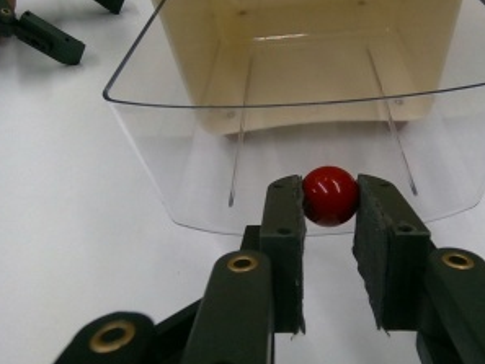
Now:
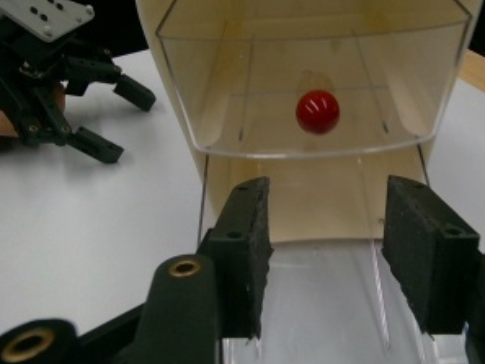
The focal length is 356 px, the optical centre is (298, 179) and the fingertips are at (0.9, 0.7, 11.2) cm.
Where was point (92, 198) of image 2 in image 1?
[50, 102]
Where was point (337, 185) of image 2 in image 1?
[341, 68]
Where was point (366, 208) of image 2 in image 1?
[379, 88]
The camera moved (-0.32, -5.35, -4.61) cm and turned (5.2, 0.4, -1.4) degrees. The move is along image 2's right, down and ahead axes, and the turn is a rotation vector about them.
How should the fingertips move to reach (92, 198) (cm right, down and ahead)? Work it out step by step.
Same point in image 1: (50, 102)
Lens distortion: small
With the camera's turn undone = (50, 102) rotated by (-5.2, -0.4, 1.4) degrees = (52, 129)
Shift in y = 129 - 198 = -69 px
Pixels from centre = 129 - 179 = -50 px
Depth = (focal length × move down - pixels from centre × move ahead) / shift = (356 × (-5.35) - (-50) × (-4.61)) / (-69) = (-1904.6 - 230.5) / (-69) = -2135.1 / (-69) = 30.9 cm
Right of the camera = (x - centre x) × depth / focal length = (92 - 298) × 30.9 / 356 = -17.9 cm
Down from the camera = (y - centre y) × depth / focal length = (198 - 179) × 30.9 / 356 = 1.6 cm
Offset = (right, down, depth) - fingertips = (-17.9, 1.6, 30.9) - (0.9, 0.7, 11.2) = (-18.8, 0.9, 19.7) cm
Between the fingers? no
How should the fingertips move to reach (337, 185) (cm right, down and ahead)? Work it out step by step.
Same point in image 1: (341, 68)
Lens distortion: small
With the camera's turn undone = (341, 68) rotated by (-5.2, -0.4, 1.4) degrees = (340, 104)
Shift in y = 104 - 185 = -81 px
Pixels from centre = 104 - 179 = -75 px
Depth = (focal length × move down - pixels from centre × move ahead) / shift = (356 × (-5.35) - (-75) × (-4.61)) / (-81) = (-1904.6 - 345.75) / (-81) = -2250.35 / (-81) = 27.8 cm
Right of the camera = (x - centre x) × depth / focal length = (337 - 298) × 27.8 / 356 = 3.0 cm
Down from the camera = (y - centre y) × depth / focal length = (185 - 179) × 27.8 / 356 = 0.5 cm
Offset = (right, down, depth) - fingertips = (3.0, 0.5, 27.8) - (0.9, 0.7, 11.2) = (2.1, -0.2, 16.6) cm
Between the fingers? no
